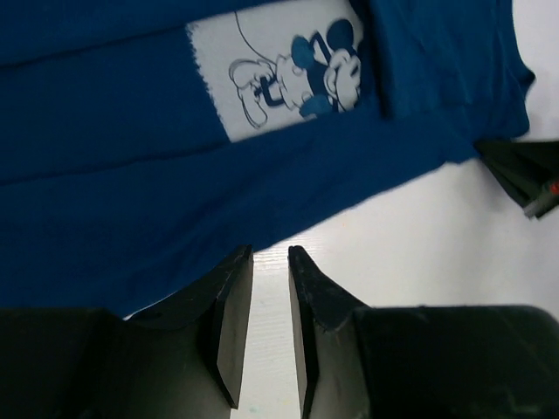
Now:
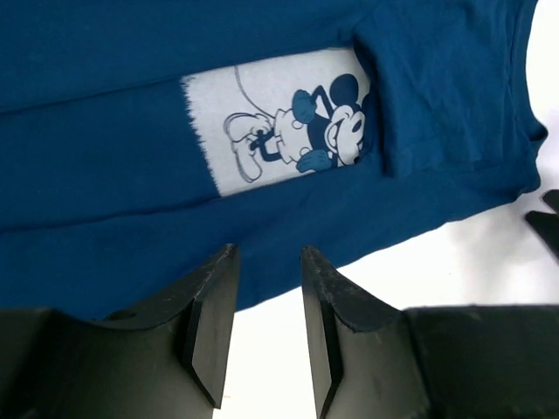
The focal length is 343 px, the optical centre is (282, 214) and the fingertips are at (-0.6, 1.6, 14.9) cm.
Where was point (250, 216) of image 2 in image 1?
[257, 160]
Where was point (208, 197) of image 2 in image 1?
[219, 142]
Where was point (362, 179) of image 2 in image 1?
[362, 122]
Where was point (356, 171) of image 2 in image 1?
[357, 115]
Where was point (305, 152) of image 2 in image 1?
[306, 97]
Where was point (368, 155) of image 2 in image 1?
[366, 99]
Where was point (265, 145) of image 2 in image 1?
[268, 91]
